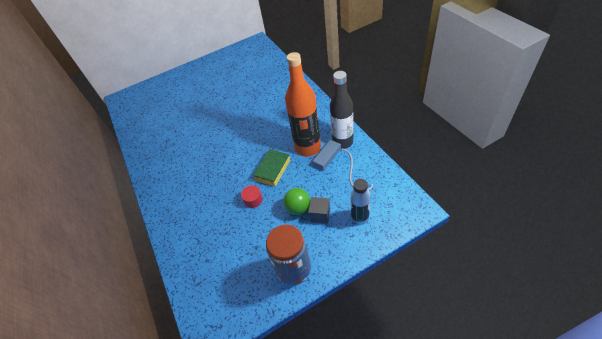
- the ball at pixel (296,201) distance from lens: 0.849 m
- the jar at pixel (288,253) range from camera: 0.689 m
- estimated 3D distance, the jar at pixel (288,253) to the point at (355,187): 0.200 m
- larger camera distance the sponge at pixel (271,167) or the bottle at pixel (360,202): the sponge
